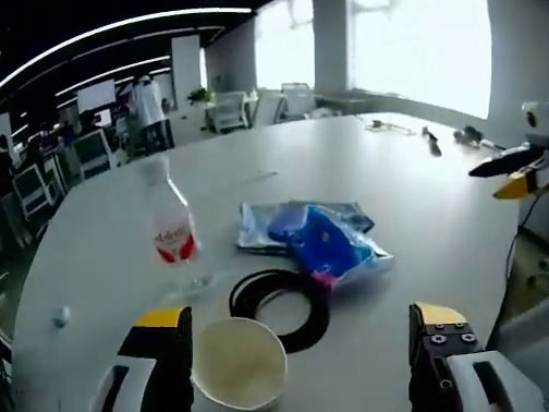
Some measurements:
Input: Has point <377, 91> got more than 5 m of space between it and the camera? Answer yes or no.
Output: no
Input: How far back from the lens is point <191, 108>?
Output: 3.07 m
Input: How far from the camera would you say point <252, 273> is?
Output: 0.31 m
Input: Compute the depth of point <227, 39> in camera coordinates.
Output: 4.60 m
